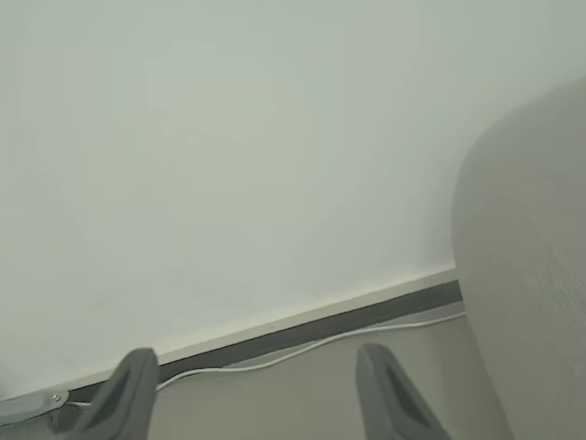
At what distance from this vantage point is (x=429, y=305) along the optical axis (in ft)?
2.77

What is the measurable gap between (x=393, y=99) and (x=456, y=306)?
0.36 m

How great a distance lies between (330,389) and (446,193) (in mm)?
343

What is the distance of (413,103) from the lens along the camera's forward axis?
2.240 ft

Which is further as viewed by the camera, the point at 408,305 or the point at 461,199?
the point at 408,305

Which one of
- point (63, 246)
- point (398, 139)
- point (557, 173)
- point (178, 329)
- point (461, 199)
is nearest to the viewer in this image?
point (557, 173)

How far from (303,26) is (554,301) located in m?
0.44

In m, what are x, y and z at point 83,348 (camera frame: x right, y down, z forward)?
(-0.411, 0.245, 0.907)

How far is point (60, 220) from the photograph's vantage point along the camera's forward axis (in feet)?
2.49

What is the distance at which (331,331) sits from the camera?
867 millimetres

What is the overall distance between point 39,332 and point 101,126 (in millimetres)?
447

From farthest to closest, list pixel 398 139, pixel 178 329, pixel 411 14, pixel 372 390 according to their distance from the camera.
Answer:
pixel 178 329 > pixel 398 139 > pixel 411 14 > pixel 372 390

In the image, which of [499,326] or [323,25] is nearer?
[499,326]

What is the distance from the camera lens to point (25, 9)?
61.2 cm

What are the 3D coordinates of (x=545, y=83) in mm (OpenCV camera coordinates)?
(308, -164, 671)

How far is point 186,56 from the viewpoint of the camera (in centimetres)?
64.4

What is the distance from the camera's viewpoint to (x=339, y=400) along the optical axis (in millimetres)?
742

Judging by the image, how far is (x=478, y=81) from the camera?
26.32 inches

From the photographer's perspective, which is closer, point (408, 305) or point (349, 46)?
point (349, 46)

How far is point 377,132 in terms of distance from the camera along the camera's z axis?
0.70 metres

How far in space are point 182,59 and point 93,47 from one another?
0.11 metres

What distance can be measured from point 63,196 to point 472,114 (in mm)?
586

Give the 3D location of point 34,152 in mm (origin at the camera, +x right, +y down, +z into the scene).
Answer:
(-370, -97, 701)
